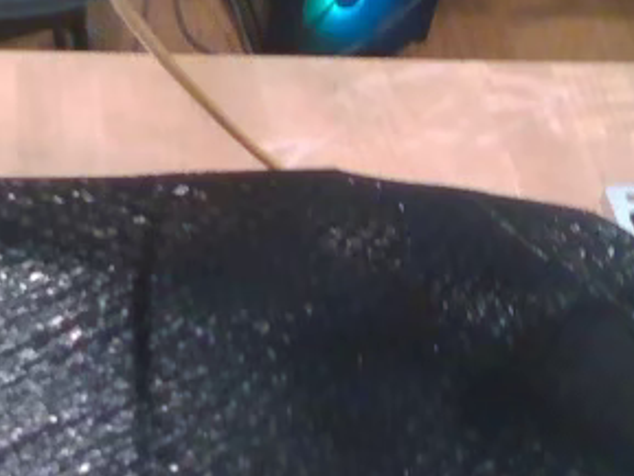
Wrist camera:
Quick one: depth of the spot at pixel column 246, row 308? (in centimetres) 50.7 centimetres
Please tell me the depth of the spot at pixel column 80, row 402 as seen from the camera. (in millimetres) 463 millimetres
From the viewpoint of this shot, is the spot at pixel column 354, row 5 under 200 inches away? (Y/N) Y
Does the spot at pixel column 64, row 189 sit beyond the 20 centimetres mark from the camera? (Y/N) Y
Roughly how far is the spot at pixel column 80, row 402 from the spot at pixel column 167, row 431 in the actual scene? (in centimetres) 3.2 centimetres
